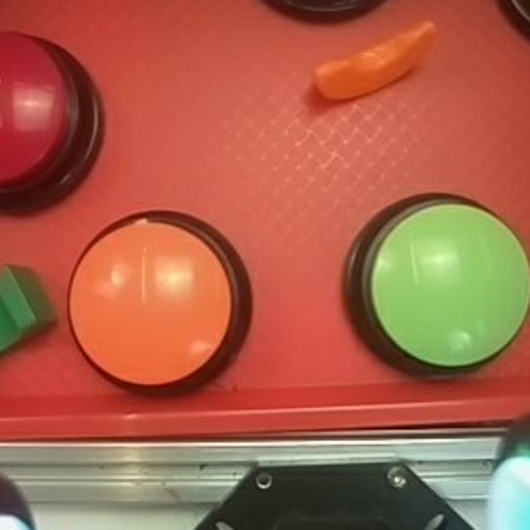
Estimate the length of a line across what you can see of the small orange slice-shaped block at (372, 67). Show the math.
Real size ≈ 6.0 cm
Edges: (318, 91), (432, 42)
Size in the image = √((432 − 318)² + (91 − 42)²) = 124 px
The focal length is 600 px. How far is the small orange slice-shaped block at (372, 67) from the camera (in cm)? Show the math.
Distance = focal length × real size / size in the image = 600 × 6.0 / 124 = 29.0 cm
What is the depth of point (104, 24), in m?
0.297
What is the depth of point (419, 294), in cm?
26.2
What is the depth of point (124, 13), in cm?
29.8
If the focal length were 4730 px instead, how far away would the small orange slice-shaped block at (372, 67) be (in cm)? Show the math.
Distance = focal length × real size / size in the image = 4730 × 6.0 / 124 = 228.9 cm
